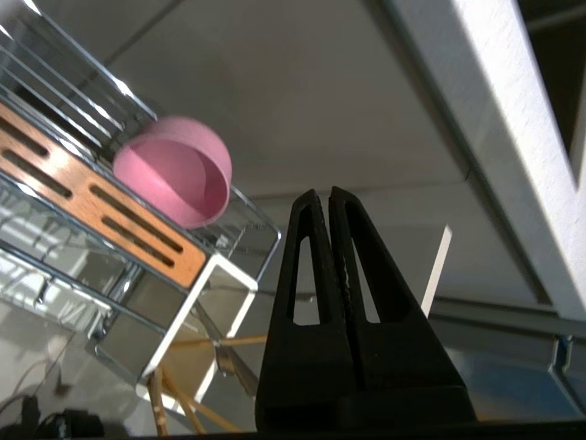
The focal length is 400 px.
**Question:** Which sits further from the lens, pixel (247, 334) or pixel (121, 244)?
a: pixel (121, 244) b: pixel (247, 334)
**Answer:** b: pixel (247, 334)

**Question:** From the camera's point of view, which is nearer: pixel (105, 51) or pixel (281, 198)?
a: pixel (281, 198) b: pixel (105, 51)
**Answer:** b: pixel (105, 51)

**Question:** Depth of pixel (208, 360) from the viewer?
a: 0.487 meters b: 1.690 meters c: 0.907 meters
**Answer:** a: 0.487 meters

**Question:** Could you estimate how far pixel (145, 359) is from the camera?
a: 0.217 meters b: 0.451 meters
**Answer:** b: 0.451 meters

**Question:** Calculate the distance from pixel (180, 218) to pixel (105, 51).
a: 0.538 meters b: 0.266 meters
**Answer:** b: 0.266 meters

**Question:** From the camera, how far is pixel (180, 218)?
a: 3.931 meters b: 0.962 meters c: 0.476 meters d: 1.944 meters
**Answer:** c: 0.476 meters

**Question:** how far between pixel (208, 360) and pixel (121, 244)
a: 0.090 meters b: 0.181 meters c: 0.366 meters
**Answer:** b: 0.181 meters

